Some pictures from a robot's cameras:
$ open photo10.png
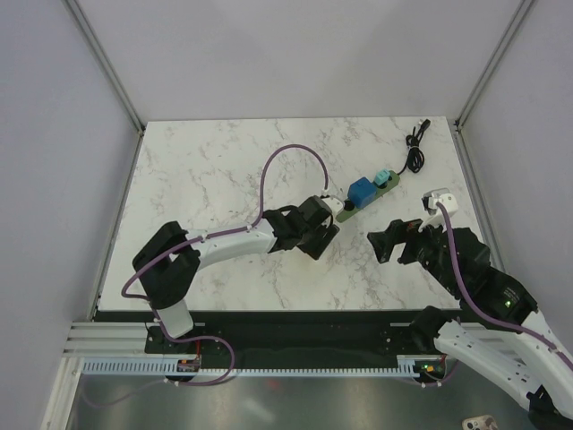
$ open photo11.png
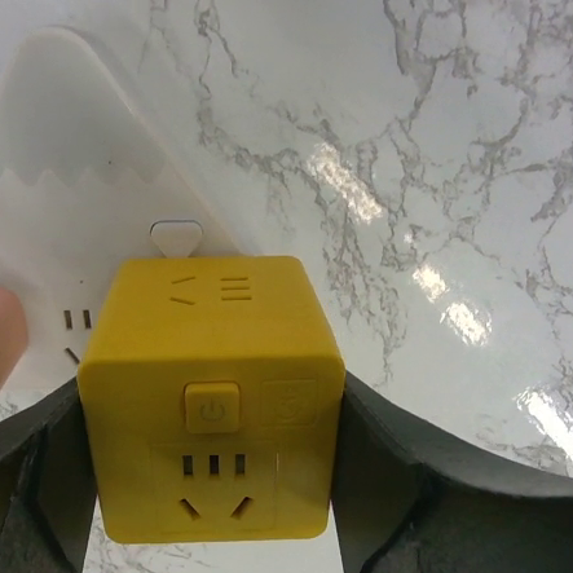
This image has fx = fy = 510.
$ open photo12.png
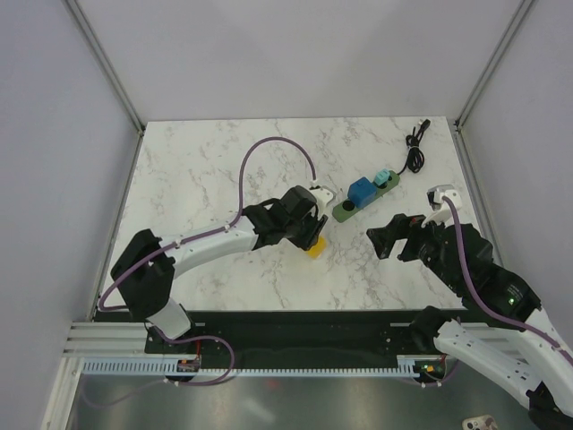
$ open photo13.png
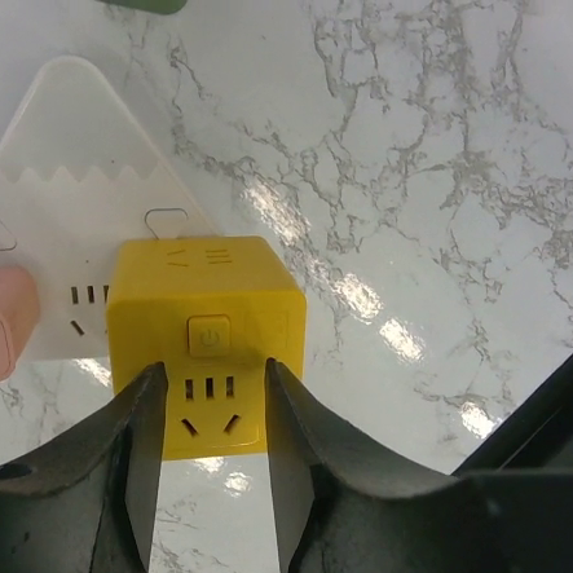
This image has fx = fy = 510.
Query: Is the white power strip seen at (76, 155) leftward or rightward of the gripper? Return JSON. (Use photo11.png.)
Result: {"answer": "left"}
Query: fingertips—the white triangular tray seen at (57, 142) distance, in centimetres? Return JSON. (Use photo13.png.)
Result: {"answer_cm": 10.1}
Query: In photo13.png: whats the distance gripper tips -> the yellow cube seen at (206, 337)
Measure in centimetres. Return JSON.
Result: {"answer_cm": 1.2}
